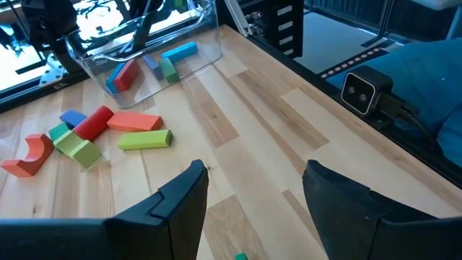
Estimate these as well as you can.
<question>For the next grasp on the blue block at pixel (186, 50), shift left or shift right?</question>
<answer>left</answer>
<question>How far back from the lens is the green block at pixel (170, 74)? (in millimeters) A rough figure will do.</question>
<answer>425</answer>
<question>How far in the gripper's pointing direction does the blue block at pixel (186, 50) lie beyond the fingertips? (in millimeters) A rough figure will do.</question>
<answer>347</answer>
<question>Does pointing the jaws straight at the blue block at pixel (186, 50) require an upward or a downward shift in the gripper camera image?</question>
<answer>up</answer>
<question>How much should the hand move in the plane normal to the approach direction to point right at the green block at pixel (170, 74)? (in millimeters) A rough figure will do. Count right and down as positive.</question>
<answer>[-125, -9]</answer>
